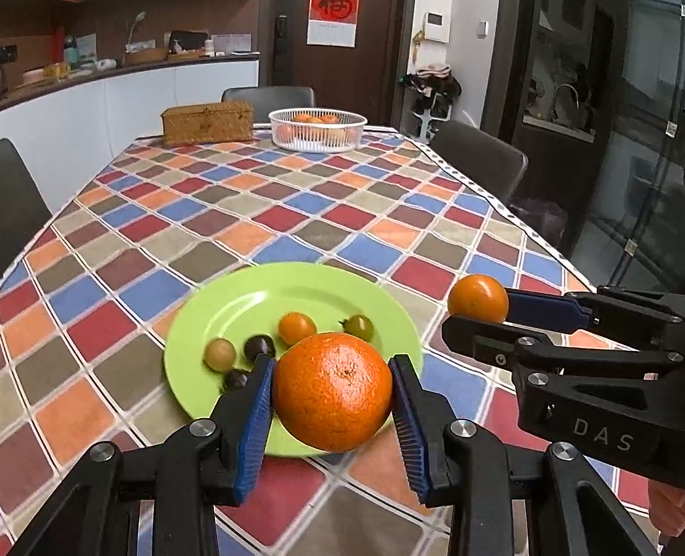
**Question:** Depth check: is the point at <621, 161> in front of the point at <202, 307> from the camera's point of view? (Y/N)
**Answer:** N

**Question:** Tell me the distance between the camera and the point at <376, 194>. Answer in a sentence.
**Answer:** I'd say 61.8cm.

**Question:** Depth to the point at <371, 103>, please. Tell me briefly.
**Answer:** 229.0cm.

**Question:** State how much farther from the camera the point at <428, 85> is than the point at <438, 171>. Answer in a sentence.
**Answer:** That's about 109.5cm.

